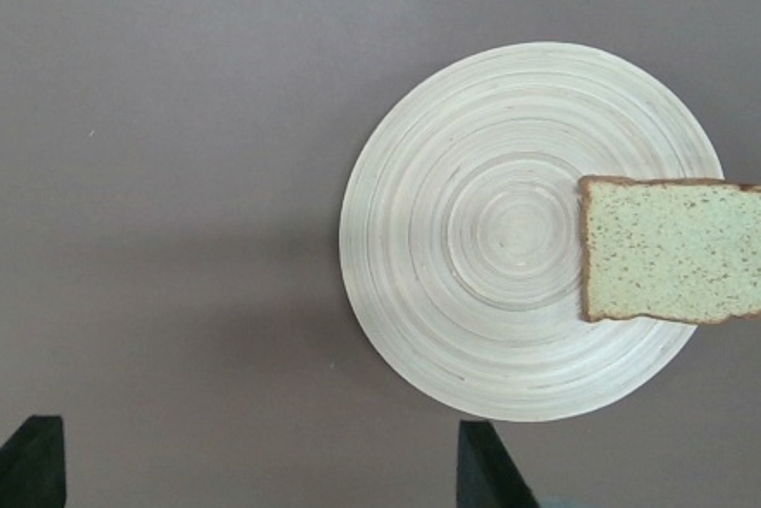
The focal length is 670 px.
> In terms of the image's left and right, which way does the plate located at (482, 250) go to reach the bread located at (686, 248)?
right
> Does pushing the gripper 72 centimeters ahead make its fingertips undershoot the bread located at (686, 248)? Return a boolean.
False
